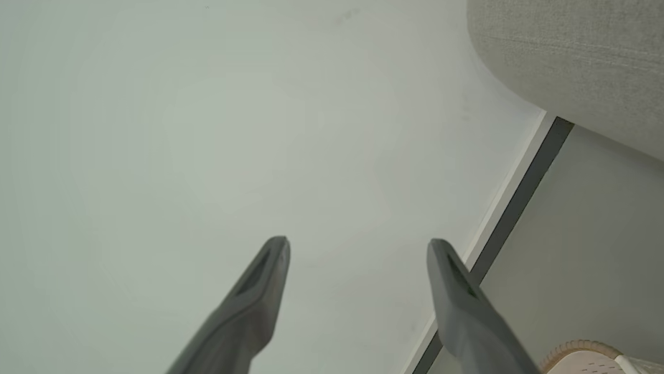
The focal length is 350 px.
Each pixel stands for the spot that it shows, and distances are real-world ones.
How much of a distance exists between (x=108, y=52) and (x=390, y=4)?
39.2cm

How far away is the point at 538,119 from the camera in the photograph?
1.927 ft

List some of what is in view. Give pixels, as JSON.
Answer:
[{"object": "basket", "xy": [622, 370]}]

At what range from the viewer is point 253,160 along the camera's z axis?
587 millimetres

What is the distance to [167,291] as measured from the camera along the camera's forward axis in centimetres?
68.3

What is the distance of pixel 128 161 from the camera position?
0.575 metres

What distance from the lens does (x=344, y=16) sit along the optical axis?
20.07 inches

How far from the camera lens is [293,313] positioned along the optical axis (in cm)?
73.0

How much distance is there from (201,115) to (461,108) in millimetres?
409

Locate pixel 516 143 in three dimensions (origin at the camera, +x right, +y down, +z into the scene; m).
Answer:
(0.328, -0.079, 0.603)

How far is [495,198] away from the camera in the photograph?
64.5 centimetres

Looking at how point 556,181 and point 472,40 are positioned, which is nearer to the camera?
point 472,40

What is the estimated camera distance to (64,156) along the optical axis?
56.4 centimetres

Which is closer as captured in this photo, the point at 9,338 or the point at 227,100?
the point at 227,100

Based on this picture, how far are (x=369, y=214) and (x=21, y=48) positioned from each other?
55.4cm

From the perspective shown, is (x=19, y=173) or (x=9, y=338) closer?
(x=19, y=173)

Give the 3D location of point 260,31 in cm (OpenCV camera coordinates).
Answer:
(-9.8, -21.3, 51.2)

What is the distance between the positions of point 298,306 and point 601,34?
669mm
